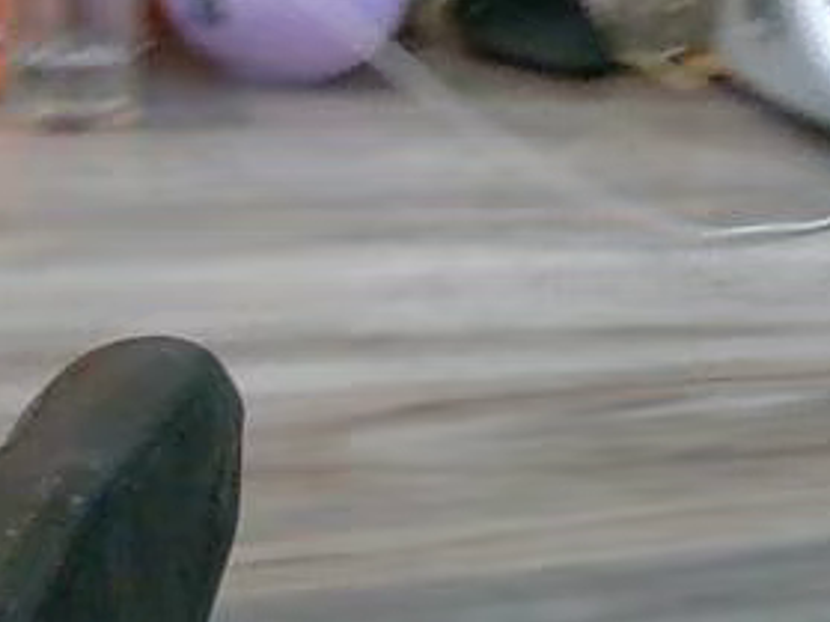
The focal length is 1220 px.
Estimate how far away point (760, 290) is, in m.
0.455
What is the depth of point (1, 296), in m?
0.373
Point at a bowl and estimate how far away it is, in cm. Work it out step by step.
Pixel: (275, 7)
Edge pixels: (162, 2), (402, 15)
Apparent span = √((402 − 162)² + (15 − 2)²) = 240 px
Actual span ≈ 12.2 cm
Distance = focal length × actual span ÷ apparent span = 1220 × 12.2 ÷ 240 = 62.0 cm
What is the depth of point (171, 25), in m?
0.632
